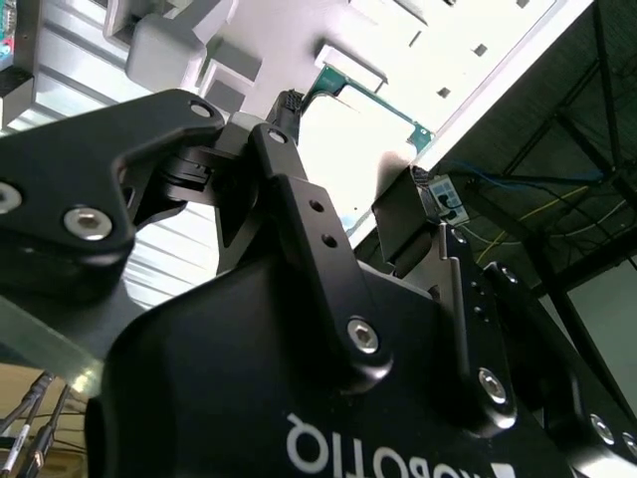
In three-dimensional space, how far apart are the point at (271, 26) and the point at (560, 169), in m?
As the crow flies, the point at (271, 26) to the point at (560, 169) is 1.269 meters.
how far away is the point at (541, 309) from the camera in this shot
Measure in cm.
The camera is separated from the point at (541, 309) by 11.5 centimeters.
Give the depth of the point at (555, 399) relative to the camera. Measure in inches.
The distance between the lens and the point at (555, 399) is 3.8 inches.
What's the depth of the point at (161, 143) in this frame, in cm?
The camera is separated from the point at (161, 143) by 8.9 centimeters.
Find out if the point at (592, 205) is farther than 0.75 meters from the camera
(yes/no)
Yes
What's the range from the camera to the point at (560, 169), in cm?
The point at (560, 169) is at a depth of 125.7 centimeters.
